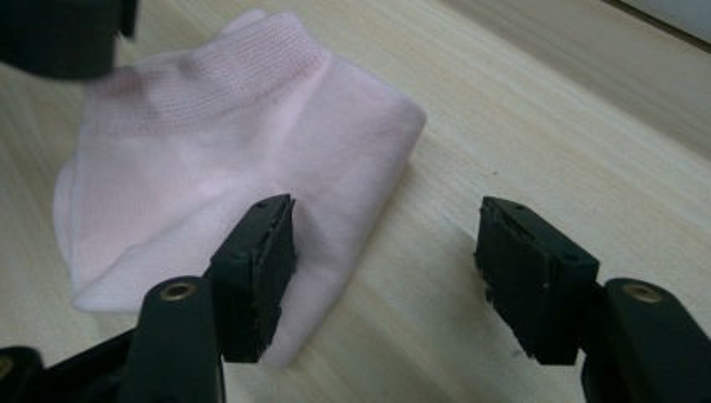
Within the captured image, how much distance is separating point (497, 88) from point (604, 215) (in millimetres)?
56

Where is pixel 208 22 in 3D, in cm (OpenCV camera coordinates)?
(-6.2, -7.6, 15.5)

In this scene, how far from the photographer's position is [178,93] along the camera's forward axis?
0.371ft

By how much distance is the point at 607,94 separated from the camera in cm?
12.9

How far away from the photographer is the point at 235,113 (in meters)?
0.117

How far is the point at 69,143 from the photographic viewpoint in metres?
0.132

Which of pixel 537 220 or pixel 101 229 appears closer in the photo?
pixel 537 220

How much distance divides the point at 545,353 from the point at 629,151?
9.1 centimetres

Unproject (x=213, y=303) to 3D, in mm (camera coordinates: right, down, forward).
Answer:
(-24, 17, 62)

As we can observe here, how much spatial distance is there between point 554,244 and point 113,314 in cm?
10.9

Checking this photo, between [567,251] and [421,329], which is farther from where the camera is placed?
[421,329]

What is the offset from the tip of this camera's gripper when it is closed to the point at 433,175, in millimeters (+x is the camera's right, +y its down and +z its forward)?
(17, -15, 8)

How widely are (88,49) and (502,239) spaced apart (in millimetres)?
93

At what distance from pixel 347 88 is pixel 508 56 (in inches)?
3.04

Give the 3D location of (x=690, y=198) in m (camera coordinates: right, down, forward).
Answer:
(0.104, -0.001, 0.112)

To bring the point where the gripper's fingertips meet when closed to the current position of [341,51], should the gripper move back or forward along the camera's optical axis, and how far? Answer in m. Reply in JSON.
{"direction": "forward", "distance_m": 0.032}

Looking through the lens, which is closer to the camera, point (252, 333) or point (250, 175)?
point (252, 333)

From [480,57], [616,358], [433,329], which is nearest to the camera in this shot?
[616,358]

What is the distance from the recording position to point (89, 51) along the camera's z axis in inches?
2.82

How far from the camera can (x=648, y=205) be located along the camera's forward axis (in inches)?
4.42

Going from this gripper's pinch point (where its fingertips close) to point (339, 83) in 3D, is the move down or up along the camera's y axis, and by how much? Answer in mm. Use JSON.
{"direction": "up", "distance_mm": 39}

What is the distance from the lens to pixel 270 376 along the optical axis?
9.9 centimetres

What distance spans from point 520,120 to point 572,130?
0.017 metres

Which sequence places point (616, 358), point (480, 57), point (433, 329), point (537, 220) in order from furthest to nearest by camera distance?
1. point (480, 57)
2. point (433, 329)
3. point (537, 220)
4. point (616, 358)

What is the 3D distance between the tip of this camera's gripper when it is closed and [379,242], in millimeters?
6

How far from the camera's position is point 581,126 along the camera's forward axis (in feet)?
0.409

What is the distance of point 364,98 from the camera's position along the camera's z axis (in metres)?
0.095
